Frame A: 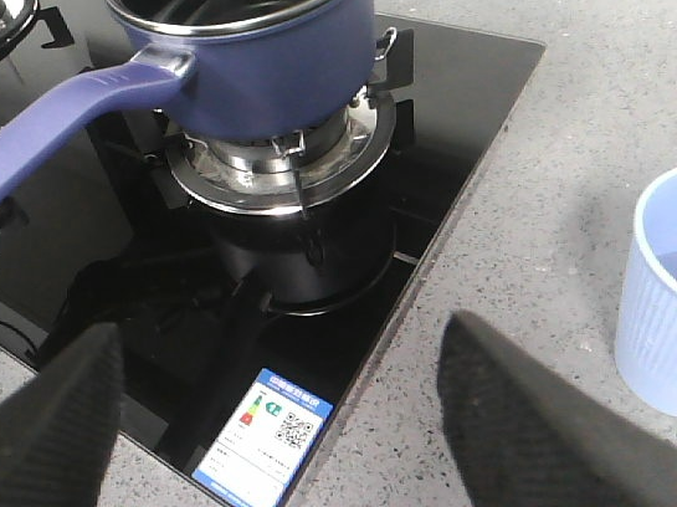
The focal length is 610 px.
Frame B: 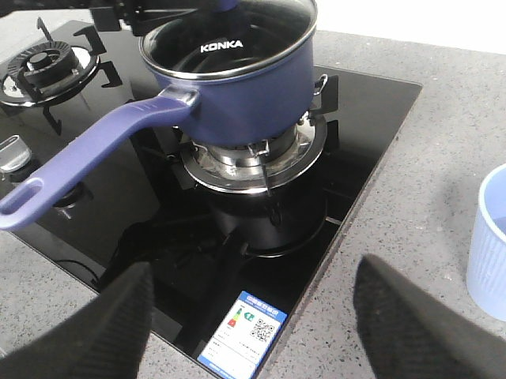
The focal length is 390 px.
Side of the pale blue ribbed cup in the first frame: right.
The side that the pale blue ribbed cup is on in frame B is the right.
